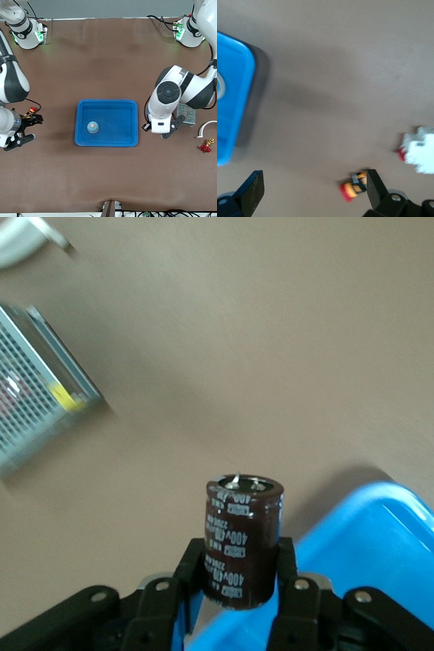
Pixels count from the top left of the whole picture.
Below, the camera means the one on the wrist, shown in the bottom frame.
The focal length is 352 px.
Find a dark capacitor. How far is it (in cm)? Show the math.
Position in the image: (243, 537)
Edge pixels: (238, 610), (245, 475)
Size in the image = √((245 − 238)² + (610 − 475)²) = 135 px
Physical size ≈ 5.2 cm
Depth = focal length × physical size / size in the image = 352 × 5.2 / 135 = 13.6 cm
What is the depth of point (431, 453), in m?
0.30
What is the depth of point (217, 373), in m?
0.30
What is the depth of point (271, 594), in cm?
14.1
